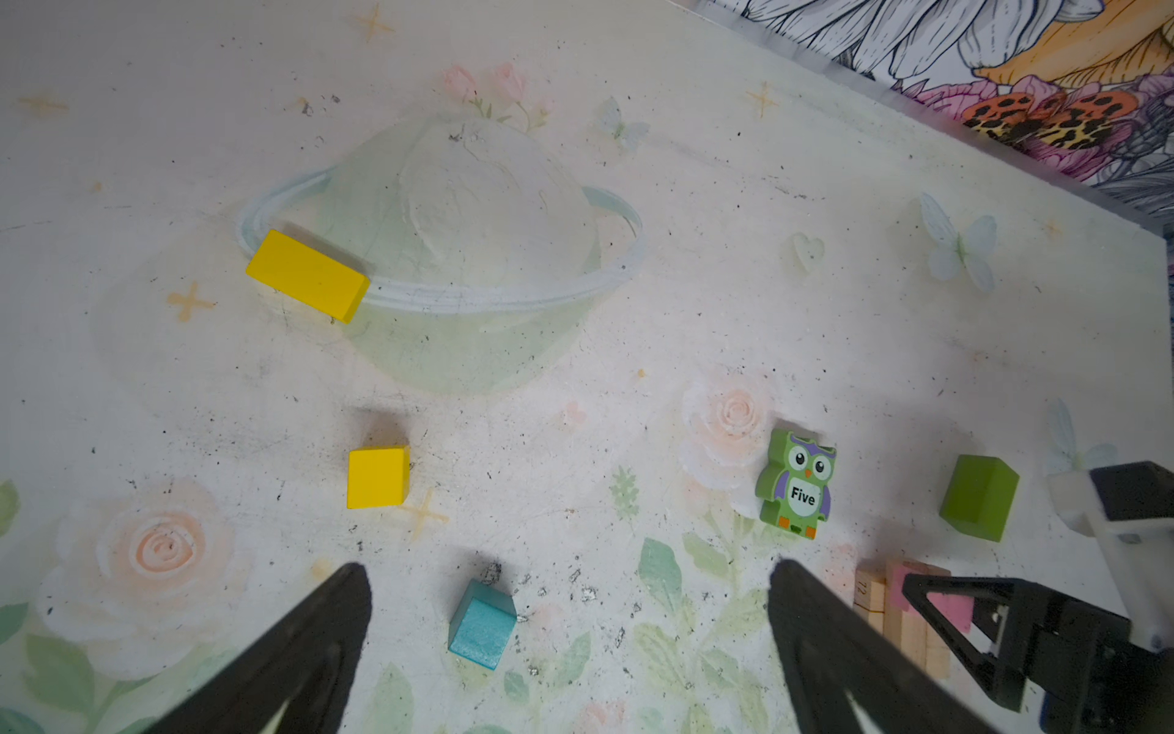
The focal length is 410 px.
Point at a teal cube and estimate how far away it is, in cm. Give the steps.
Pixel: (479, 628)
Edges: (455, 612), (510, 637)
Span in pixels = sqrt((510 - 455)**2 + (637 - 612)**2) = 60 px
Actual span ~ 3.5 cm
Distance = focal length * actual span / span in pixels = 410 * 3.5 / 60 = 23.9 cm
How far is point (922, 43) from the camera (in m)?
0.396
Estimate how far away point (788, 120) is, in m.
0.383
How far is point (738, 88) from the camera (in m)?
0.373
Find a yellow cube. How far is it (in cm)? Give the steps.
Pixel: (376, 475)
Edges: (348, 477), (408, 477)
Span in pixels = 408 - 348 = 60 px
Actual span ~ 3.3 cm
Distance = focal length * actual span / span in pixels = 410 * 3.3 / 60 = 22.6 cm
